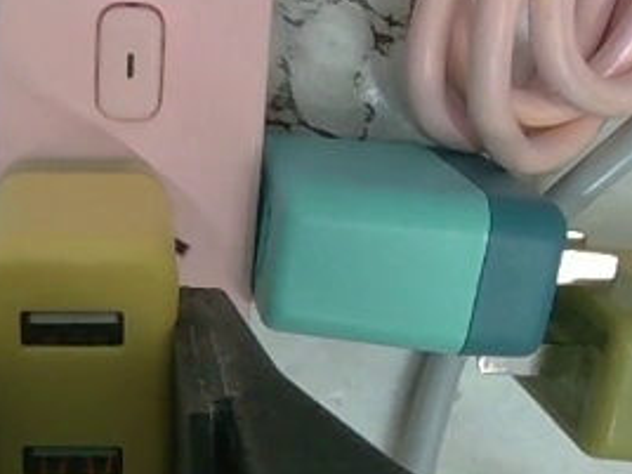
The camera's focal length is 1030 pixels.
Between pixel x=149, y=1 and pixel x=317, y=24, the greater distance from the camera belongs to pixel x=317, y=24.
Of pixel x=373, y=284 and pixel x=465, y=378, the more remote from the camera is pixel x=465, y=378.
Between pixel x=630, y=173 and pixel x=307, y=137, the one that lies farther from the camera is pixel x=630, y=173.
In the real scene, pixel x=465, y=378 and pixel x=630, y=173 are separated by 1.9 in, point to point.
